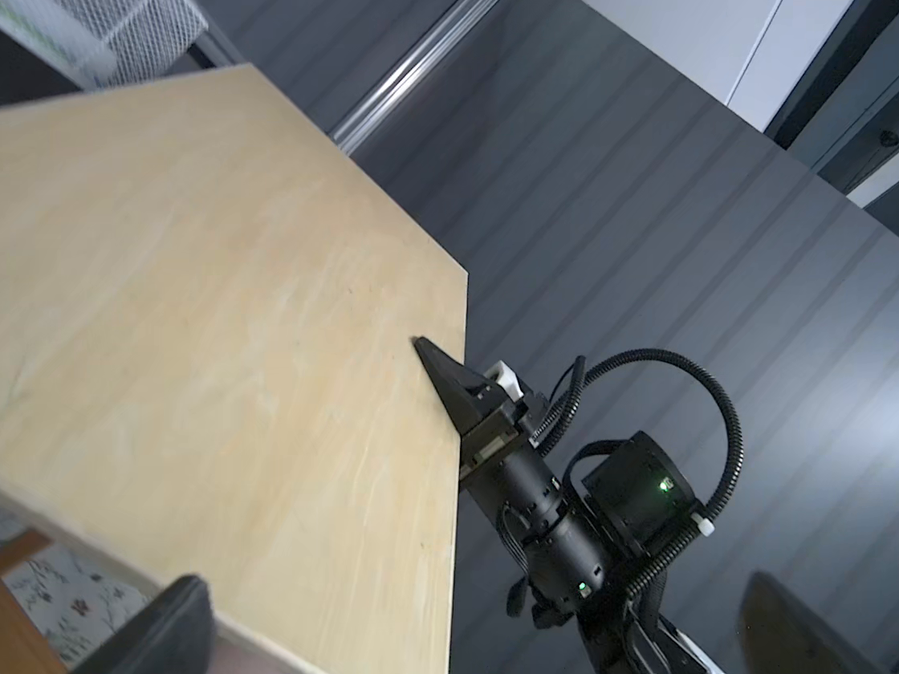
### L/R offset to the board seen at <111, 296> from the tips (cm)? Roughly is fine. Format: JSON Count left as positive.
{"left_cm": 15}

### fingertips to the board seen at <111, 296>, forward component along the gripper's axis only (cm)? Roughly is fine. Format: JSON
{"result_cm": 14}

